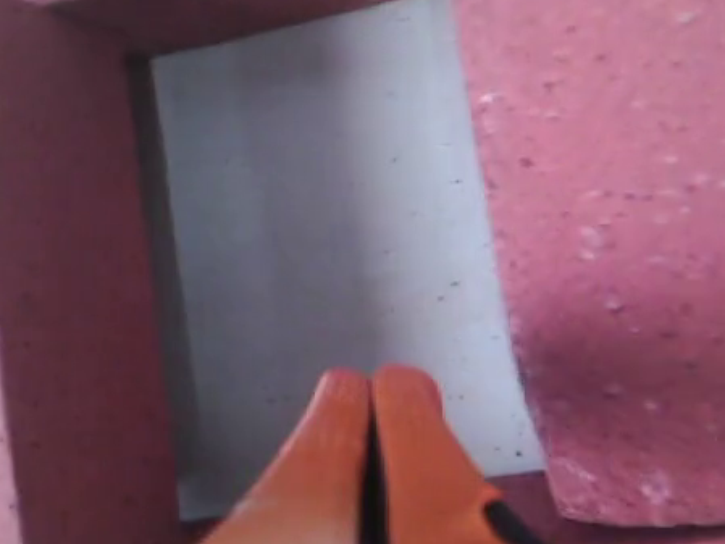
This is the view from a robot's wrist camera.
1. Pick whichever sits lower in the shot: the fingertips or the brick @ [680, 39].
the fingertips
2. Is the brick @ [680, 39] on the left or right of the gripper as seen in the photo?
right
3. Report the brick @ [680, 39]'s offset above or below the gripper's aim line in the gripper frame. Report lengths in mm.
up by 52 mm
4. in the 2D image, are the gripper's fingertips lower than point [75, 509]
no
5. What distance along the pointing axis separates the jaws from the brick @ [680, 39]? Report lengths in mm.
36 mm
